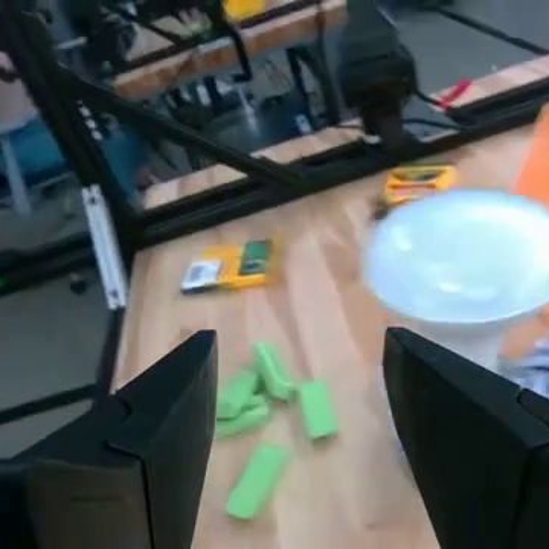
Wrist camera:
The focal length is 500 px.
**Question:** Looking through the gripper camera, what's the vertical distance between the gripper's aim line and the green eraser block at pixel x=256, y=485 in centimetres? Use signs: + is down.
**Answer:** 20.4

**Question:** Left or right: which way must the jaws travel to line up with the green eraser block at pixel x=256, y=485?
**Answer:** left

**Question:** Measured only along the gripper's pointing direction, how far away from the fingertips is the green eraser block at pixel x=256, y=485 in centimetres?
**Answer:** 17.1

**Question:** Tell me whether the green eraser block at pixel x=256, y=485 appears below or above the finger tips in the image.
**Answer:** below

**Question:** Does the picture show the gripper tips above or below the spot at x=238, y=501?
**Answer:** above

